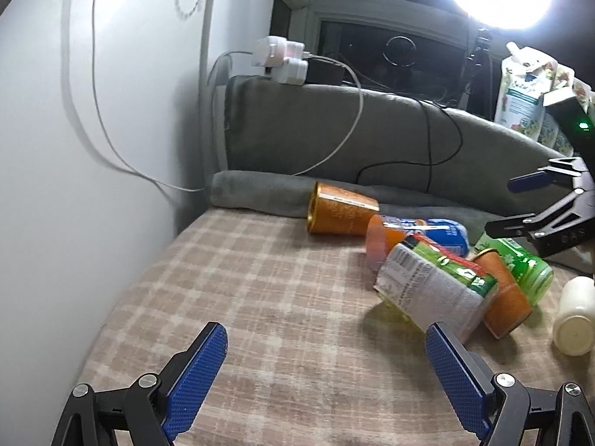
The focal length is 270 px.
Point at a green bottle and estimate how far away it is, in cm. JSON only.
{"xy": [533, 276], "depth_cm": 26.0}
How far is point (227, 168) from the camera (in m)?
0.43
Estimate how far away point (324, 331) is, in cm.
23.8
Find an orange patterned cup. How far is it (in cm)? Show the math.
Position in the image: (335, 211)
Edges: (336, 234), (348, 191)
Apparent span = √((348 - 336)² + (234 - 191)²) = 45 px
Real span ≈ 5.8 cm
Distance = focal length · real span / apparent span = 270 · 5.8 / 45 = 34.8 cm
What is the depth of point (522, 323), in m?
0.27
